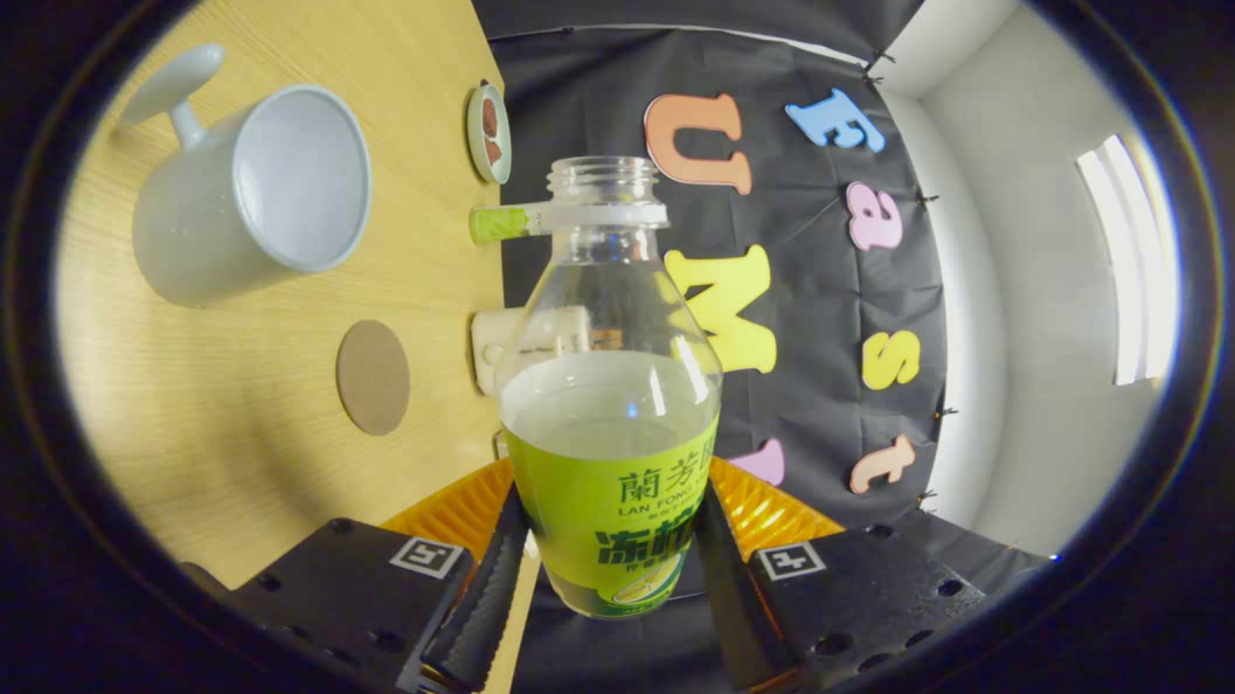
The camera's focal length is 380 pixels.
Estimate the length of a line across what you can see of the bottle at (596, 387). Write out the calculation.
Real span: about 5.8 cm
Edges: (497, 385), (720, 390)
Span in the image = sqrt((720 - 497)^2 + (390 - 385)^2) = 223 px
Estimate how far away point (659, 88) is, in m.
0.81
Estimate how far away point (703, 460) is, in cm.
9.6
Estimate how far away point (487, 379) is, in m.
0.50
